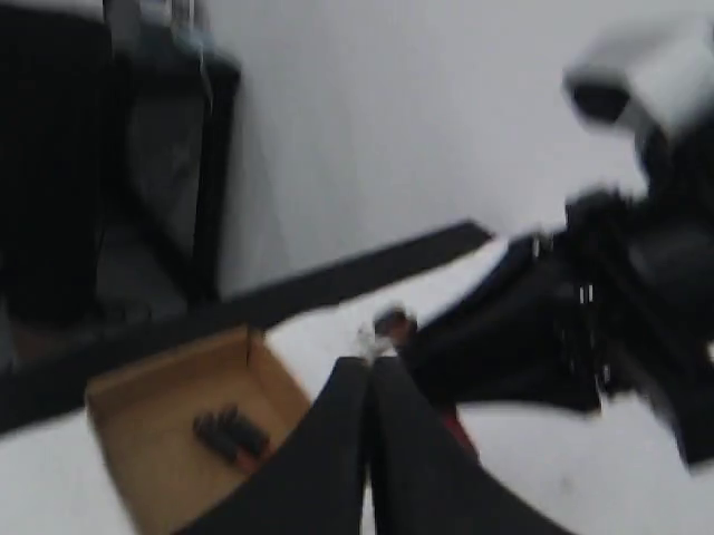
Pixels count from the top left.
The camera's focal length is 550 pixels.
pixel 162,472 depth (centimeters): 42.1
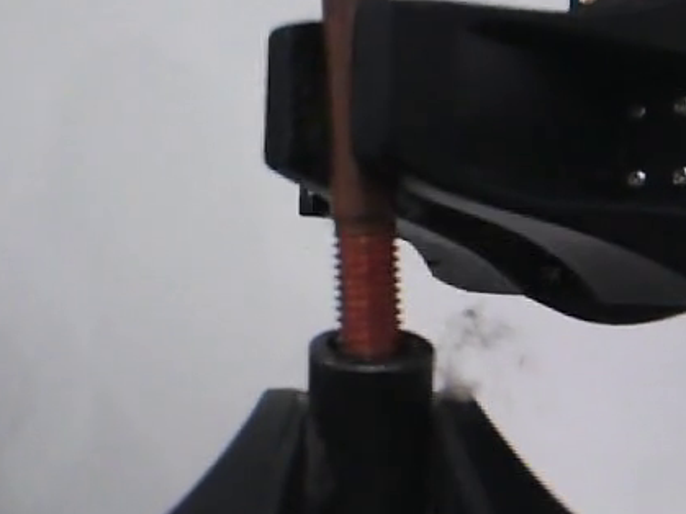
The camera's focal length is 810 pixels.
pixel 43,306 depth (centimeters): 100.2
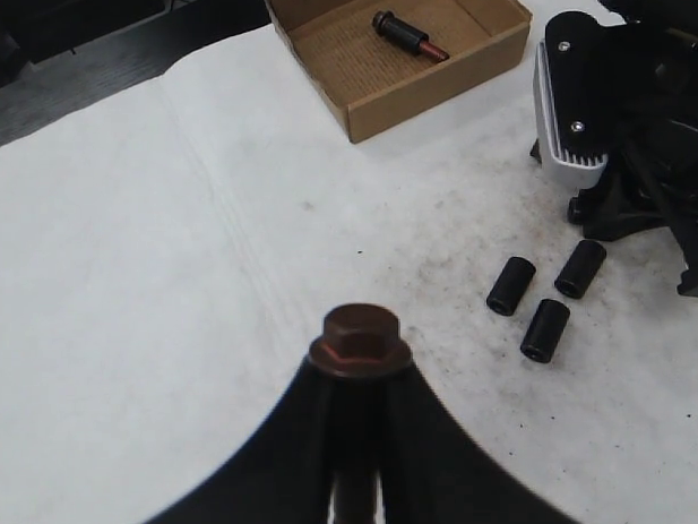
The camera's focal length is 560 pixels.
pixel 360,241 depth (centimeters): 37.9
